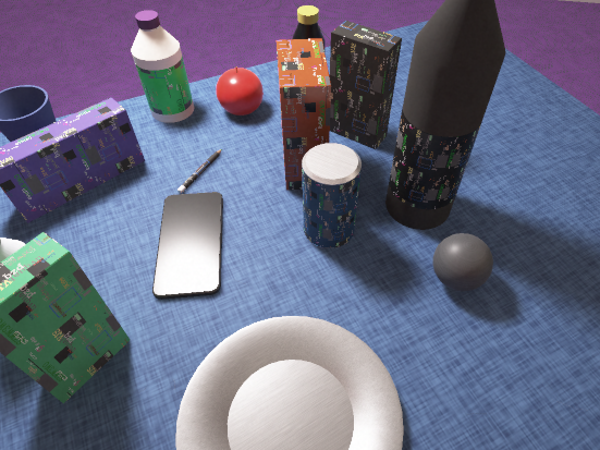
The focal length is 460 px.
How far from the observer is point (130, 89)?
6.846 ft

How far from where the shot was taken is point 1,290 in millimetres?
365

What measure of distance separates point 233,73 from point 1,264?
0.447 metres

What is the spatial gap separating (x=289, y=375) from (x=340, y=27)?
441 millimetres

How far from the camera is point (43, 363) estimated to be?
1.385 ft

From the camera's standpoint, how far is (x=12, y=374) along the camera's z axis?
49.3 centimetres

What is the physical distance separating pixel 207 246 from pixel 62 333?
0.650 feet

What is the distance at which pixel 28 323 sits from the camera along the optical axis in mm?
388

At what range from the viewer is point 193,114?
2.504 ft

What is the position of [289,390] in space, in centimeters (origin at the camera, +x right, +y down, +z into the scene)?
(-1.1, 16.7, 46.9)

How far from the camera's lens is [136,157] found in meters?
0.681

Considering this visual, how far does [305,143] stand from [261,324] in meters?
0.231

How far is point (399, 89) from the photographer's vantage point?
800 millimetres

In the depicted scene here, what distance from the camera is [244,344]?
49.3cm

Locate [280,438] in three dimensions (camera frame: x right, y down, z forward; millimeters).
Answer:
(-18, 203, 440)

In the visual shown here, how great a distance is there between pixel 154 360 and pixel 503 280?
41.1 centimetres

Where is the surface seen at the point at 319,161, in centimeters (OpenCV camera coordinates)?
(2.2, -6.9, 51.0)

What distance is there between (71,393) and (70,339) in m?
0.076
